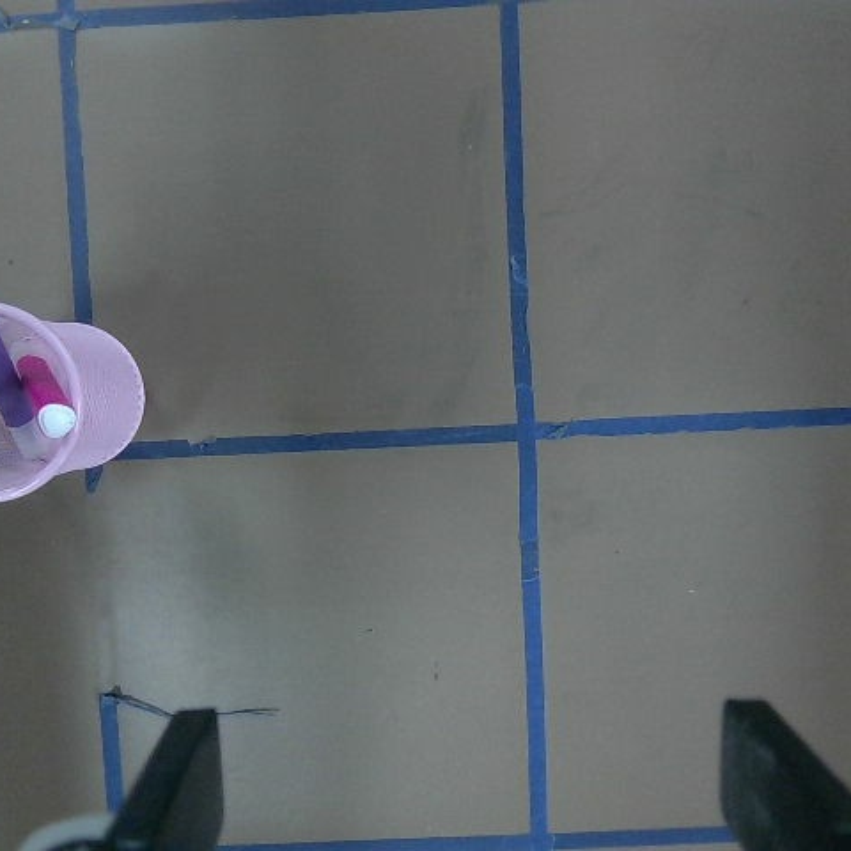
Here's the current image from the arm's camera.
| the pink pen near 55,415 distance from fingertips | 10.1 in |
